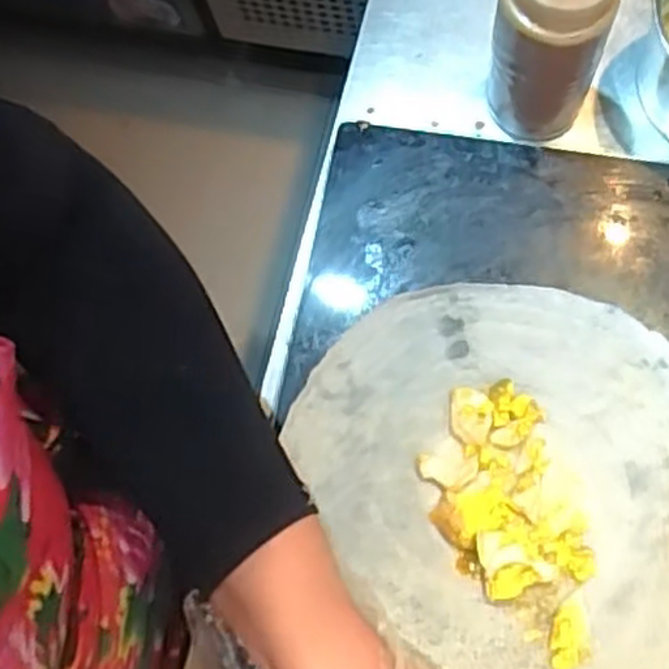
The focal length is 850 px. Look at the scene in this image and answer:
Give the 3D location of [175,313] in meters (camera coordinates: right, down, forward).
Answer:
(-0.067, -0.011, 0.378)

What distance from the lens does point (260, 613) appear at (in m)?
0.351

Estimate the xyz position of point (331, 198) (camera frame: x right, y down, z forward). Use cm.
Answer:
(-0.1, -8.8, 54.2)

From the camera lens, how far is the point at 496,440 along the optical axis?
489 mm

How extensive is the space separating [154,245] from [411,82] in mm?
273

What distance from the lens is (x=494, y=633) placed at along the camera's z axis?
474 mm

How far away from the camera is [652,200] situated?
513 millimetres

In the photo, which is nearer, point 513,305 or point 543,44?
point 543,44

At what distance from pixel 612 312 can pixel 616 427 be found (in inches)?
2.63

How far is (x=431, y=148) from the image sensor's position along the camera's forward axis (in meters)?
0.535

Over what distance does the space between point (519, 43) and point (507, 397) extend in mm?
201

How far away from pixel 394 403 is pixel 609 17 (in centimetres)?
25.1

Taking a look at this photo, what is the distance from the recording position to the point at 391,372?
509mm

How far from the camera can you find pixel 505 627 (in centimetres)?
47.4

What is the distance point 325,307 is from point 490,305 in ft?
0.329

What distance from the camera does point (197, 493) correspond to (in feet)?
1.294

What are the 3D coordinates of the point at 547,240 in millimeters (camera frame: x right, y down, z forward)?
(133, -59, 517)

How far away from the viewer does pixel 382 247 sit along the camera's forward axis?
0.529m

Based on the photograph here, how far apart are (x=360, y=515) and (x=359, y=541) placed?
0.014 m
